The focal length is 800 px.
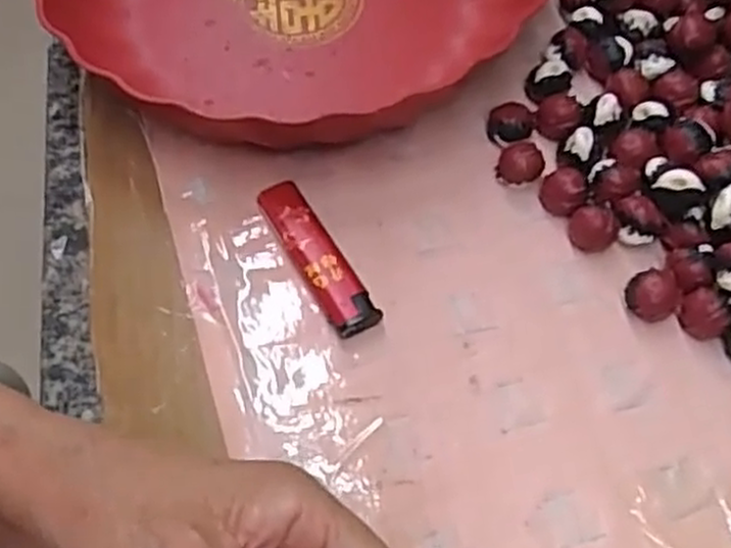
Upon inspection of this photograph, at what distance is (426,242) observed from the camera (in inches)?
13.55

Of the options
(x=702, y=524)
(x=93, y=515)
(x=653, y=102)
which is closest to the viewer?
(x=93, y=515)

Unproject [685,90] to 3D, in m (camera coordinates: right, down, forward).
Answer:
(0.145, -0.084, 0.374)

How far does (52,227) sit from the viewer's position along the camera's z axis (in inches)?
13.98

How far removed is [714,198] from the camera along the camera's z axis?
329 millimetres

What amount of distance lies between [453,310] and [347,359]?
0.05 m

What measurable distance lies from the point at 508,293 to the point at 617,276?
0.152ft

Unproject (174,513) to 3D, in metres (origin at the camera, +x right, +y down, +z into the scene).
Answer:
(-0.052, 0.065, 0.215)

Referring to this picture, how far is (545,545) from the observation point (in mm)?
283

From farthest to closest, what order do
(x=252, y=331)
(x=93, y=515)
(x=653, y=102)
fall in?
1. (x=653, y=102)
2. (x=252, y=331)
3. (x=93, y=515)

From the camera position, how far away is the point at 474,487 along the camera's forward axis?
291 mm

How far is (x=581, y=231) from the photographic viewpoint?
1.107 feet

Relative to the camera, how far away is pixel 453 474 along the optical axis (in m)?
0.29

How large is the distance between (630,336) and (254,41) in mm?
229

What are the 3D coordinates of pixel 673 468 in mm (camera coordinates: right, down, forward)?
(111, 71, 299)

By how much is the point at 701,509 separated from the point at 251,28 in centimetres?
29.8

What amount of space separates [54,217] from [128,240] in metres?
0.04

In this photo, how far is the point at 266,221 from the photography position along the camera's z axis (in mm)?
339

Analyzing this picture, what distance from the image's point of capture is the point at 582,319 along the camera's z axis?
331mm

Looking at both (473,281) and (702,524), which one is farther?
(473,281)

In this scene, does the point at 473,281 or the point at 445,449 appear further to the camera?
the point at 473,281

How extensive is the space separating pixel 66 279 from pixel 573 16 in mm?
270

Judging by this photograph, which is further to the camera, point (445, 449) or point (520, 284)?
point (520, 284)
